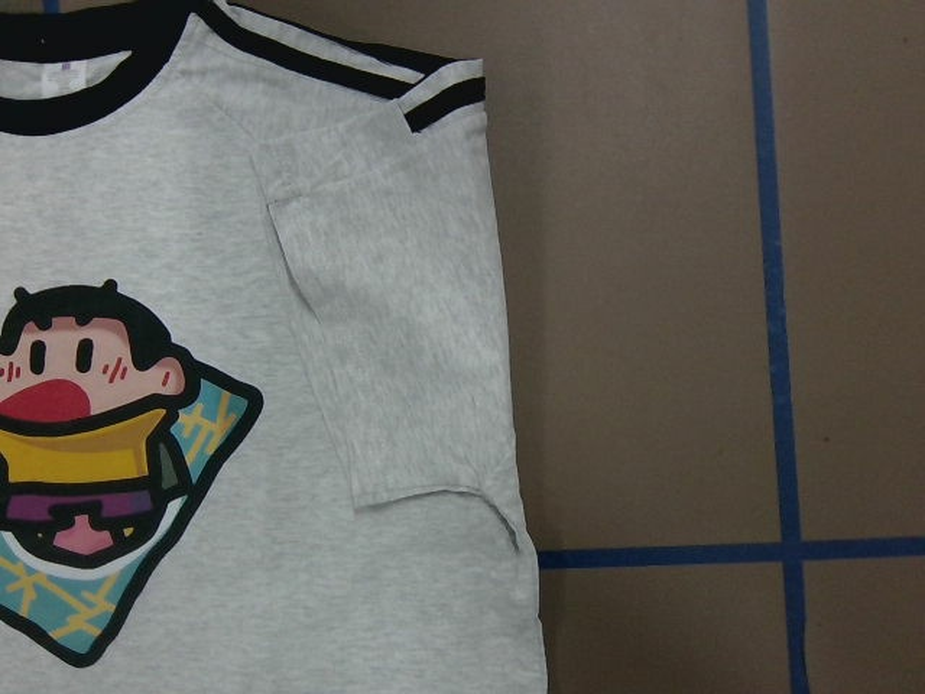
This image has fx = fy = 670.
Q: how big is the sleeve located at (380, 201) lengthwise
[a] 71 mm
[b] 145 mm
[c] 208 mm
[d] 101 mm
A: [c] 208 mm
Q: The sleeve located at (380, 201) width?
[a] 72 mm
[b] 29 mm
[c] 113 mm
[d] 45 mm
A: [c] 113 mm
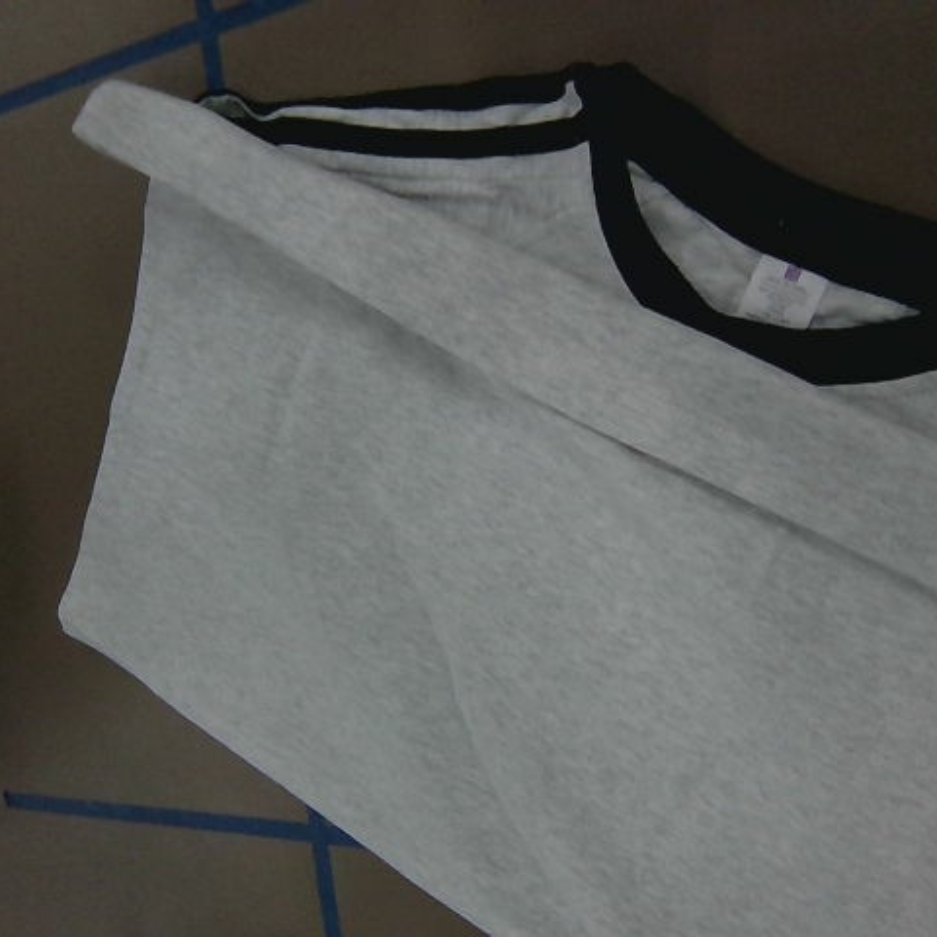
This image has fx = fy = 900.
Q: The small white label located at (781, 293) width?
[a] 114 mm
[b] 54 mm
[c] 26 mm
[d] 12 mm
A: [c] 26 mm
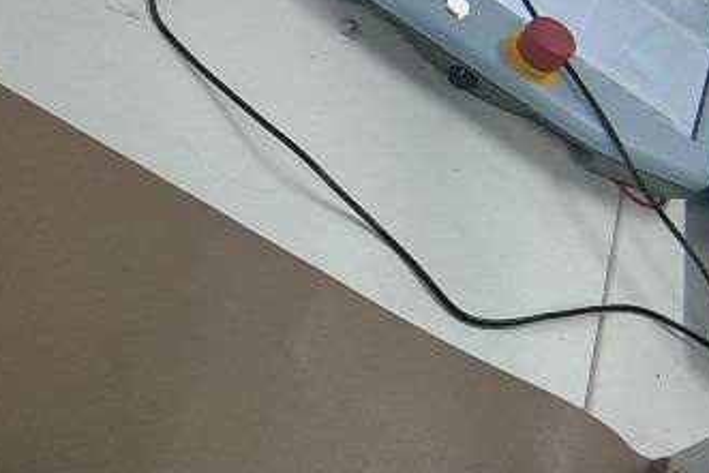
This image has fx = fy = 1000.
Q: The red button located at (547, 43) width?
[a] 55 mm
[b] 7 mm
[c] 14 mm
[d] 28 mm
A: [d] 28 mm
